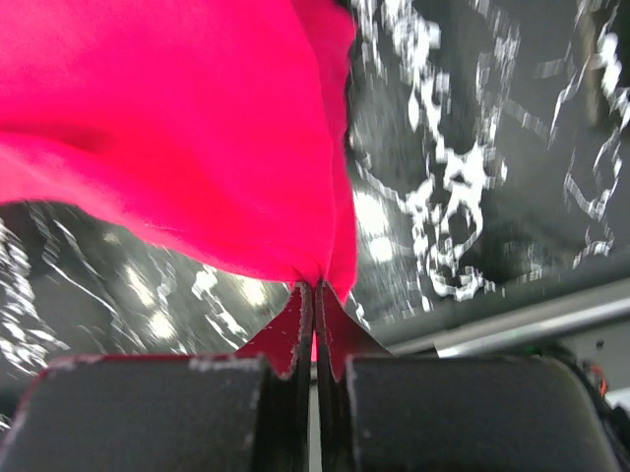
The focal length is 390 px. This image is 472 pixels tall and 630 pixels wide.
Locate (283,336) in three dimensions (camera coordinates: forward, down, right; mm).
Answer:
(91, 23, -8)

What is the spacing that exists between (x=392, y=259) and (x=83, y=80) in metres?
0.205

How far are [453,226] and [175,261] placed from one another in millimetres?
195

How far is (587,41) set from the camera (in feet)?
0.710

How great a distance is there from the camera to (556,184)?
250 mm

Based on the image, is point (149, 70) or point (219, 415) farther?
point (149, 70)

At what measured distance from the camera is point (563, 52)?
21.9 cm

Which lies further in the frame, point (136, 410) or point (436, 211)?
point (436, 211)

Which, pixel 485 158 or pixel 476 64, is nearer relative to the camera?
pixel 476 64

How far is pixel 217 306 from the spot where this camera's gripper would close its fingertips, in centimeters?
16.1

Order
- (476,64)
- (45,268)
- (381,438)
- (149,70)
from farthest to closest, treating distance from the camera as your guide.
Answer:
(45,268) > (476,64) > (149,70) > (381,438)

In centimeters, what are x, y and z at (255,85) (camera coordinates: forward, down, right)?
(16.2, -6.6, -2.7)

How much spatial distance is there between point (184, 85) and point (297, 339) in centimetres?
12.7

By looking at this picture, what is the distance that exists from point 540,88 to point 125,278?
0.302 meters

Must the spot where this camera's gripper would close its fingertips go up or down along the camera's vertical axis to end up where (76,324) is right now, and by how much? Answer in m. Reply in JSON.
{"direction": "down", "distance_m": 0.047}

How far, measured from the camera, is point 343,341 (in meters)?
0.087

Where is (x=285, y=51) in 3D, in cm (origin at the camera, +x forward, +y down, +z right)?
(15.9, -7.8, -1.4)

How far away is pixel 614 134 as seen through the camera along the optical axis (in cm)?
23.7

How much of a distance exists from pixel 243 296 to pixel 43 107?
0.549 ft

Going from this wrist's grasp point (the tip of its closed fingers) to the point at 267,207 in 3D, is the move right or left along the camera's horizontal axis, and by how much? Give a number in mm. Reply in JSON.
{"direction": "left", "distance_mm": 22}

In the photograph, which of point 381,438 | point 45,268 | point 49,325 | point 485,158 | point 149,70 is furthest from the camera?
point 49,325

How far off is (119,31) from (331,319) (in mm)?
150

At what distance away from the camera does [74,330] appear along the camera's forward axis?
299 millimetres

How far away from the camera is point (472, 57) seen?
0.722 ft

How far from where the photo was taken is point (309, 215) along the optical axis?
17.5 cm

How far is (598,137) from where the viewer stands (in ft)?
0.780

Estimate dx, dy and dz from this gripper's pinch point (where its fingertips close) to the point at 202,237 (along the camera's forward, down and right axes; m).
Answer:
(0.031, -0.021, -0.053)
